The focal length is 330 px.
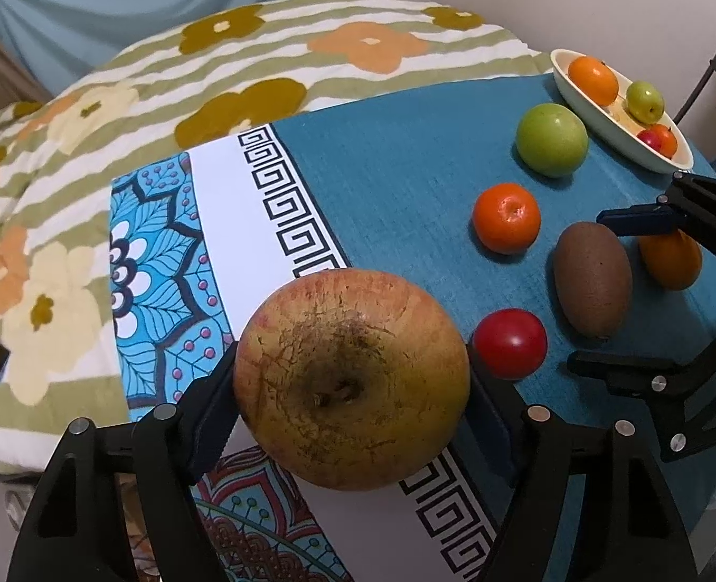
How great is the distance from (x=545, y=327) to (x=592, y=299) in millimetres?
31

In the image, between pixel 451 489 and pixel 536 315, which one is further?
pixel 536 315

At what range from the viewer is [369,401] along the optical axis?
7.7cm

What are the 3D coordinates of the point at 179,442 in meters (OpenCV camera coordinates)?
(-0.045, 0.040, 0.067)

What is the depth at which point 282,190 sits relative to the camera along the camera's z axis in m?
0.18

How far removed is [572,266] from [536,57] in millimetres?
841

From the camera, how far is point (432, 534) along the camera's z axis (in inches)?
4.21

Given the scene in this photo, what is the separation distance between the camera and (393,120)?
0.690ft

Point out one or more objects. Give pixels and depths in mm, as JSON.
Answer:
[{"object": "large russet apple", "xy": [352, 380], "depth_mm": 78}]

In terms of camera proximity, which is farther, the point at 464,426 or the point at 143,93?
the point at 143,93

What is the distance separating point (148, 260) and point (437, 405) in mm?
163

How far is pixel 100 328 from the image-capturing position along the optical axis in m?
0.32

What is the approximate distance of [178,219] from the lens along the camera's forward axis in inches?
6.54

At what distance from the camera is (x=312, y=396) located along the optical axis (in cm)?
7.7

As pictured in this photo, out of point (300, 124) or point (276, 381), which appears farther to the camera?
point (300, 124)

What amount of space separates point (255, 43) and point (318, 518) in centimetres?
88.0

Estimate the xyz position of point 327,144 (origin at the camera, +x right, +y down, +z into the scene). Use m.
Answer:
(-0.020, -0.095, 0.196)

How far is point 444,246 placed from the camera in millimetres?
165
